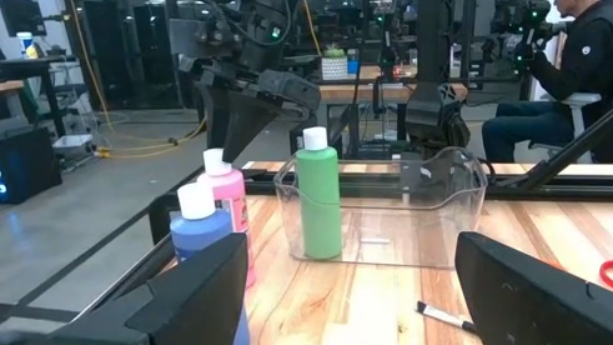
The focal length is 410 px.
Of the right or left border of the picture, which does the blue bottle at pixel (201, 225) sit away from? right
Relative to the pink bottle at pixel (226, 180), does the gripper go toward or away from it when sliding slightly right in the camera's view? away from
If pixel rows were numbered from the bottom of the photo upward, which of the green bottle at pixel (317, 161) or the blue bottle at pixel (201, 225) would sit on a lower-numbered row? the blue bottle
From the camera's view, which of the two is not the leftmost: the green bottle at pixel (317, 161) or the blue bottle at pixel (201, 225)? the green bottle
